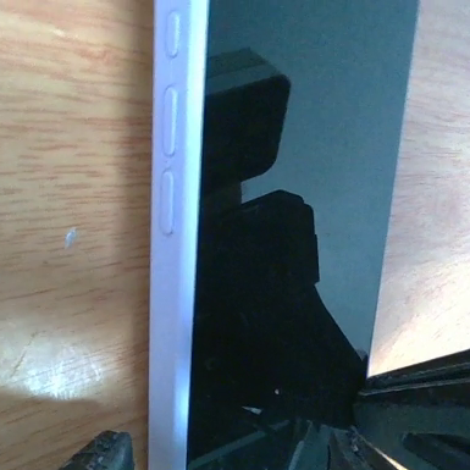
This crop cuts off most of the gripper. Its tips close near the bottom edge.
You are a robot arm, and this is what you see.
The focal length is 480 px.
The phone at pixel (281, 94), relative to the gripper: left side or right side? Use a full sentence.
For alignment with the phone, the direction of travel is right.
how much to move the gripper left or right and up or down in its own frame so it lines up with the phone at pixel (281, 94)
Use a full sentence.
The in-plane displacement from the gripper axis to the phone at pixel (281, 94) amounts to 0.010 m right and 0.065 m up.
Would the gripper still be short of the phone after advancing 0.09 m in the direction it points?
no
